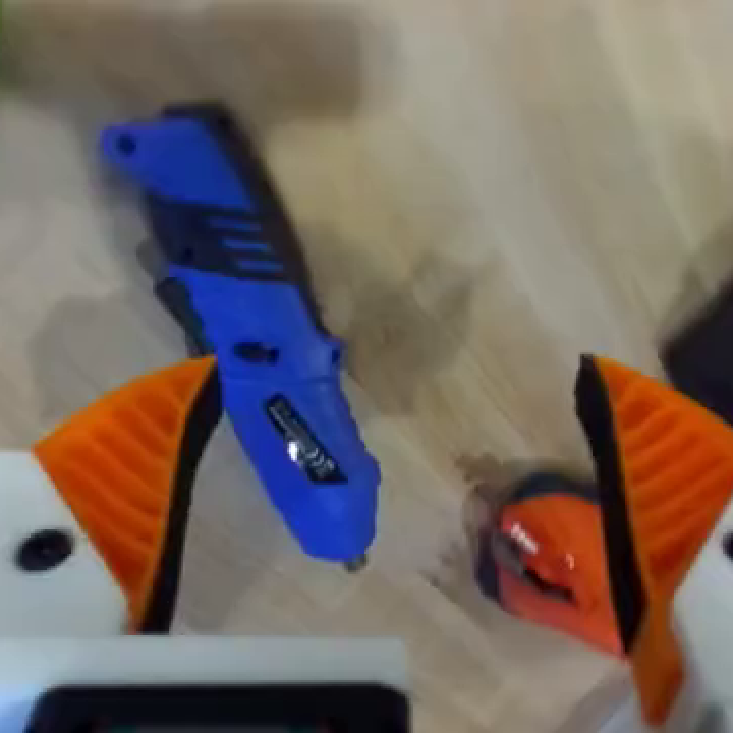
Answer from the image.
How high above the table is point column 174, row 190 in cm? 3.4 cm.
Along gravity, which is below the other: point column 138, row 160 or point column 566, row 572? Point column 138, row 160.
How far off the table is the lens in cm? 29.0 cm.
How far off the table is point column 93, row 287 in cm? 0.0 cm.
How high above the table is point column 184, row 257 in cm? 3.1 cm.
